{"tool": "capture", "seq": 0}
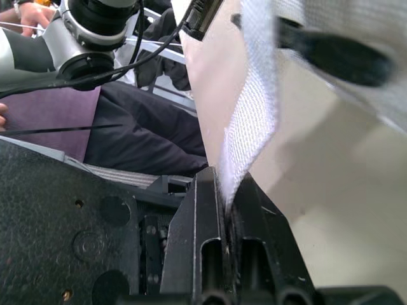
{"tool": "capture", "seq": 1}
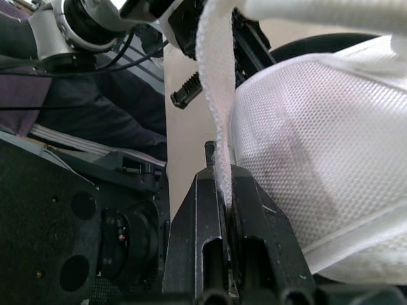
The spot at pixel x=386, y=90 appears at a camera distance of 8.2 cm.
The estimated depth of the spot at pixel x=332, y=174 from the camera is 7.5 cm.
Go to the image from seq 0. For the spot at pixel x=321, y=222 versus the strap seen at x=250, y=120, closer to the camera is the strap seen at x=250, y=120.
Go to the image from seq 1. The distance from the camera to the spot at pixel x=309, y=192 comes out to 7.8 cm.
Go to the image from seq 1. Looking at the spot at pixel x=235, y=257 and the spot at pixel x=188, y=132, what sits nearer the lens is the spot at pixel x=235, y=257.
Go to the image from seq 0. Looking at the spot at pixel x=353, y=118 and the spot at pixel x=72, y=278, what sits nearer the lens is the spot at pixel x=353, y=118.
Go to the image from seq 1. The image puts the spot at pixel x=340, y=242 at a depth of 6.6 cm.
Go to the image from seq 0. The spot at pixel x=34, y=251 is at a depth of 16.9 cm.
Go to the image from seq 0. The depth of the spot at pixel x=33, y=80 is 26.5 cm.
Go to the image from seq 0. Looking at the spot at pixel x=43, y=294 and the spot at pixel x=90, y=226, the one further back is the spot at pixel x=90, y=226.
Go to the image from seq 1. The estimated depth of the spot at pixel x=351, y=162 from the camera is 7.4 cm.
